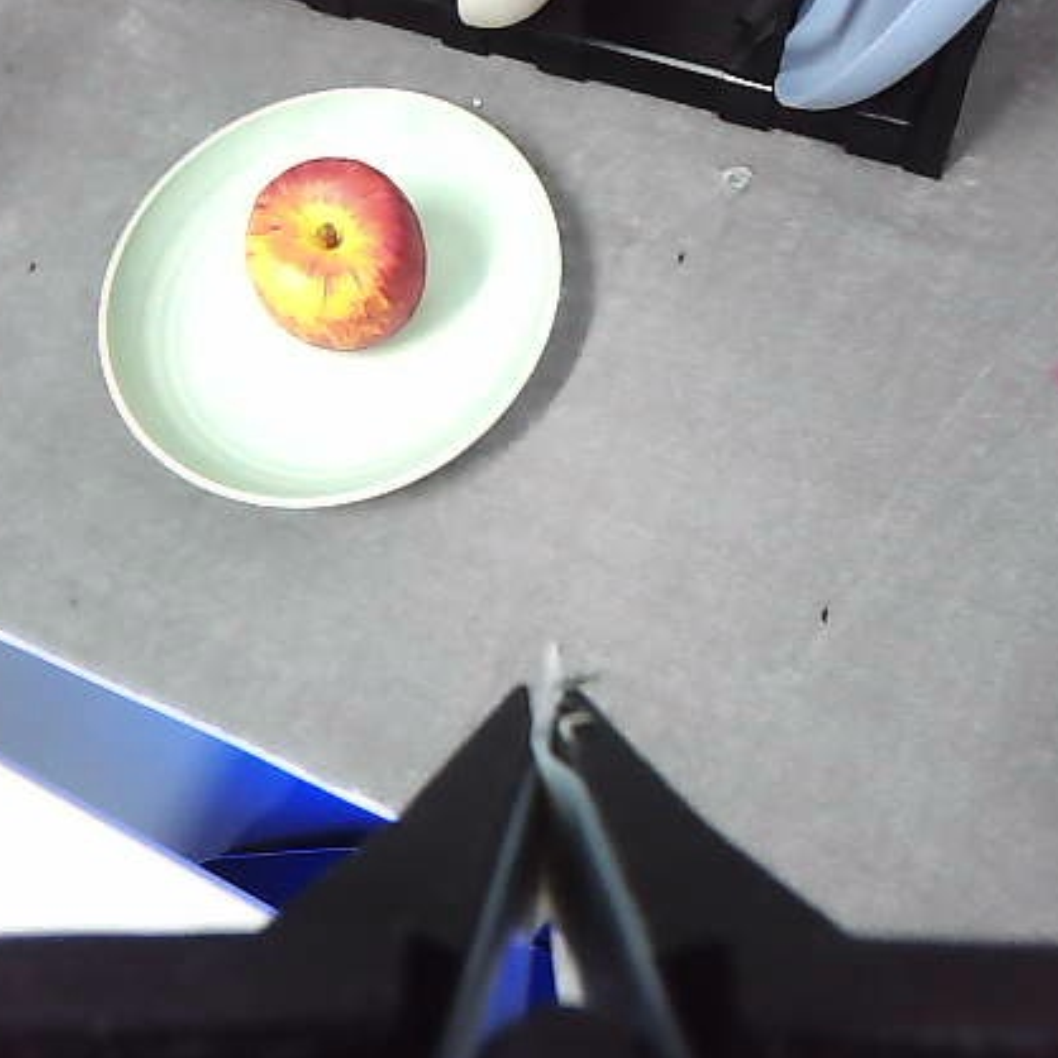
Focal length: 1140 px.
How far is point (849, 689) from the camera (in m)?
0.41
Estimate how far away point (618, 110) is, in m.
0.52
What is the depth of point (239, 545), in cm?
46.6
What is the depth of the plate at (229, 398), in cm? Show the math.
True size ≈ 19.9 cm
Opposite edges: (105, 374), (559, 223)
Size in the image = √((559 − 105)² + (374 − 223)²) = 478 px
Depth = focal length × true size / size in the image = 1140 × 19.9 / 478 = 47.5 cm
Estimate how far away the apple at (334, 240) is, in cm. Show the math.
True size ≈ 7.2 cm
Opposite edges: (334, 160), (334, 348)
Size in the image = 348 − 160 = 188 px
Depth = focal length × true size / size in the image = 1140 × 7.2 / 188 = 43.7 cm
